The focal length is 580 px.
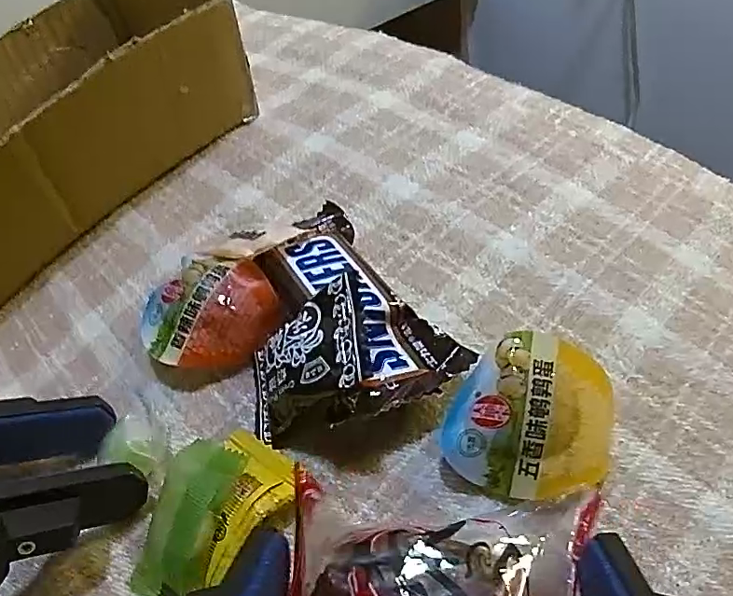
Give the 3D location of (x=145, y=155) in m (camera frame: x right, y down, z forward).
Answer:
(-0.094, -0.063, 0.229)

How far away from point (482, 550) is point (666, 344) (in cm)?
9.9

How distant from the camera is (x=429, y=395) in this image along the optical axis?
0.16 metres

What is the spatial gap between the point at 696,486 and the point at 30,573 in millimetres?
194

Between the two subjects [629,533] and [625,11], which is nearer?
[629,533]

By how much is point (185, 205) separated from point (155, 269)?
0.03m

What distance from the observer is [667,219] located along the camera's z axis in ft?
0.62

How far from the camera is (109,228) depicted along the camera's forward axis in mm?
228

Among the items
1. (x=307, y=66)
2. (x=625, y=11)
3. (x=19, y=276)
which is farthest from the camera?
(x=625, y=11)

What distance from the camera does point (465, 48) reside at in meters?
0.77

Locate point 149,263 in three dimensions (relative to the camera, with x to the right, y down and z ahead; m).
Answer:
(-0.083, -0.015, 0.210)

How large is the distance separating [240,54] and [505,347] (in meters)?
0.18

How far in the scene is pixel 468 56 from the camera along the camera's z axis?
778 mm

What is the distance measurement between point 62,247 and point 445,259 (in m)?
0.16

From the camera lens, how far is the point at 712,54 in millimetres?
499

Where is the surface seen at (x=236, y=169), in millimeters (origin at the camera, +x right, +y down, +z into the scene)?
(-56, -56, 238)

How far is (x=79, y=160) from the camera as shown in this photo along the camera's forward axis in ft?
0.67

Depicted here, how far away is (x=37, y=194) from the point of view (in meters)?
0.20

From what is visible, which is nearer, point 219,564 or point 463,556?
point 463,556

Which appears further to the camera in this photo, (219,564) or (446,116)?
(446,116)

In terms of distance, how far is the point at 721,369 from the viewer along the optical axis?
0.491ft

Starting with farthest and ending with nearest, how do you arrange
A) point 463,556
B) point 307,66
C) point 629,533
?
point 307,66 > point 629,533 > point 463,556

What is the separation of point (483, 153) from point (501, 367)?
0.11 metres
